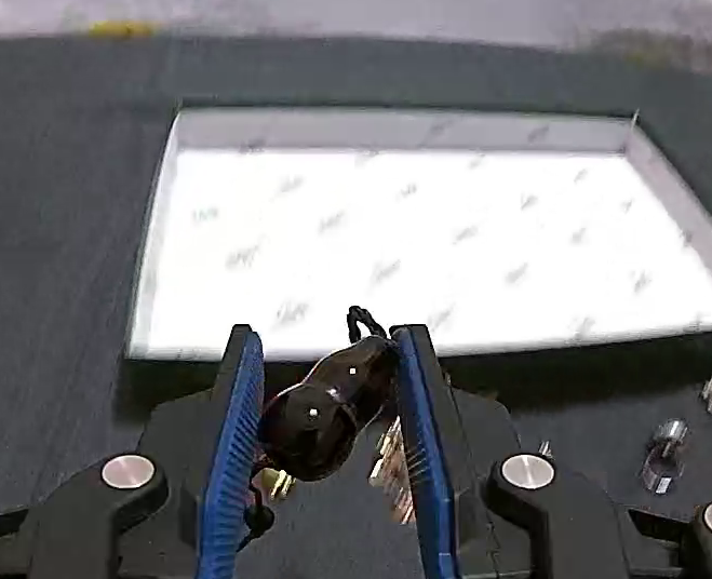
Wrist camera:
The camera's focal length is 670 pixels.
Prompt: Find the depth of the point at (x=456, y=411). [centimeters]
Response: roughly 9.5 cm

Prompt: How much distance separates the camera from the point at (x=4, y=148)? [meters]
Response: roughly 0.408 m

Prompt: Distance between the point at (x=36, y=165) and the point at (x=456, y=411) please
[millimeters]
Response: roughly 387 mm

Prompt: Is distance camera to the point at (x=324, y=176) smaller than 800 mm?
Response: yep

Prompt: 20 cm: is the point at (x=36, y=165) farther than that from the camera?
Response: yep

